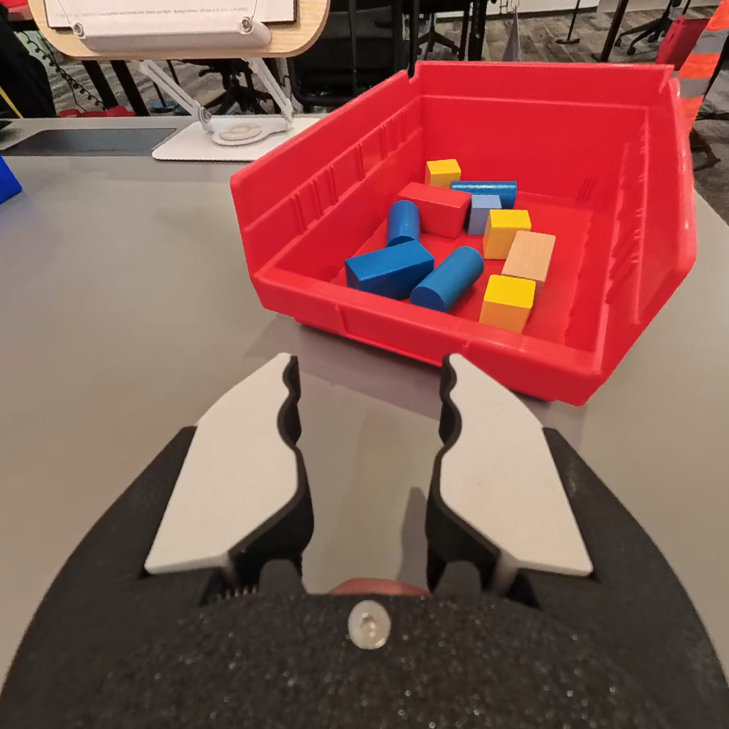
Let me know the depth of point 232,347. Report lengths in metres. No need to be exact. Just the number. 0.26
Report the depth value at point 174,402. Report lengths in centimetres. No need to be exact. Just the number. 23
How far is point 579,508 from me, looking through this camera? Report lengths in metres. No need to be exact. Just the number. 0.07
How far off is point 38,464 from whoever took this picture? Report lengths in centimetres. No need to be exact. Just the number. 21
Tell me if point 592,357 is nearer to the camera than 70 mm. nope
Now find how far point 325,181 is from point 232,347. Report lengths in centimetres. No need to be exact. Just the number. 14
